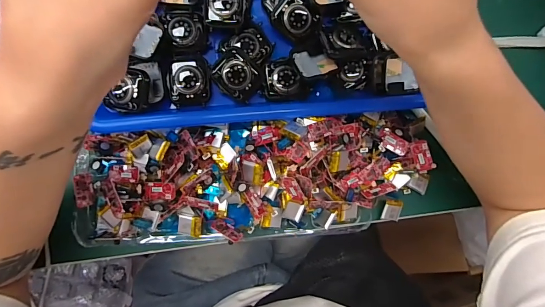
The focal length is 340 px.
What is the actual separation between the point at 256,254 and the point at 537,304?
0.318 metres

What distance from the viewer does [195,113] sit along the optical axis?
30.9 centimetres

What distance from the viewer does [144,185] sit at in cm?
30.0

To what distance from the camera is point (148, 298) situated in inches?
18.48

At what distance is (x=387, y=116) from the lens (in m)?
0.336

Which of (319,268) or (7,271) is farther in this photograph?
(319,268)

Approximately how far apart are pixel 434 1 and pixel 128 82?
23.9 centimetres

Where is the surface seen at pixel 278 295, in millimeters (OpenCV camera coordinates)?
(7, 173, 421)

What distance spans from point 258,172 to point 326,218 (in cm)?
7.6

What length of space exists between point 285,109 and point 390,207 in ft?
0.448

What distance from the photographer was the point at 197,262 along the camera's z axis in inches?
17.79

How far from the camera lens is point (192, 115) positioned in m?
0.309

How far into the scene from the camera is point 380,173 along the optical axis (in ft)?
1.045

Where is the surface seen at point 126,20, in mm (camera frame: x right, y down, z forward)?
(-54, -49, 127)

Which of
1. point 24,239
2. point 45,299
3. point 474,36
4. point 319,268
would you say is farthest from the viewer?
point 45,299

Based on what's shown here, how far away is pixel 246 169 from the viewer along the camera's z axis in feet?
0.996

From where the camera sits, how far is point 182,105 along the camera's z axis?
0.305 metres

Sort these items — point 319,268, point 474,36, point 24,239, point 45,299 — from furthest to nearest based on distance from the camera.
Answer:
1. point 45,299
2. point 319,268
3. point 24,239
4. point 474,36

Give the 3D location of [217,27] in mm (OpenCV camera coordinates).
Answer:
(-49, -111, 303)

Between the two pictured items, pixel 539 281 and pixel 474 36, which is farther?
pixel 539 281

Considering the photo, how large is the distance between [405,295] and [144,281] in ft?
1.135

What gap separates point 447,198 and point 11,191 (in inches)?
13.53
